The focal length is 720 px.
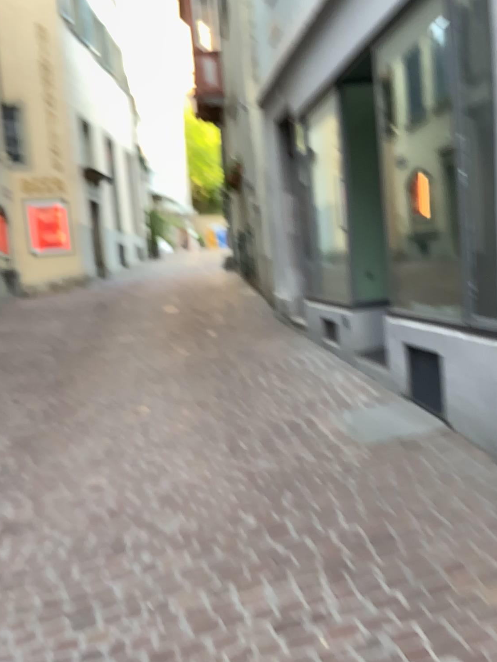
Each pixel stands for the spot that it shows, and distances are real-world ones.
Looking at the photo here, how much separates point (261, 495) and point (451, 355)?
1328mm

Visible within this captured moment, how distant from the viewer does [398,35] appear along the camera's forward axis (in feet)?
14.4

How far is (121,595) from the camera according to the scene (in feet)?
9.17

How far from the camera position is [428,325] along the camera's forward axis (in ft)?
14.3

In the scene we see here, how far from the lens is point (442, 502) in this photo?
10.3 ft

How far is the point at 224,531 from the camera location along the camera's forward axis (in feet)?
10.5

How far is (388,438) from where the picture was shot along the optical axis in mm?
4090

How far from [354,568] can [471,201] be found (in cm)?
190

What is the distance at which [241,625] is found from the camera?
8.04 ft

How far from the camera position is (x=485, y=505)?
3.01 m

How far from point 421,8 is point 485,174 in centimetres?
124

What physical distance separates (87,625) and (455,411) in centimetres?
230

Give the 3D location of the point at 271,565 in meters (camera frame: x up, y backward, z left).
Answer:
(-0.92, -2.83, -0.09)

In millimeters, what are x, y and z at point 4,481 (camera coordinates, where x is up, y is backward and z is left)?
(-903, -4324, 1458)

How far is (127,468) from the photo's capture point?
422 centimetres

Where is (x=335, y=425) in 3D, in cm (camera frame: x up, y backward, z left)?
(-59, -449, -54)
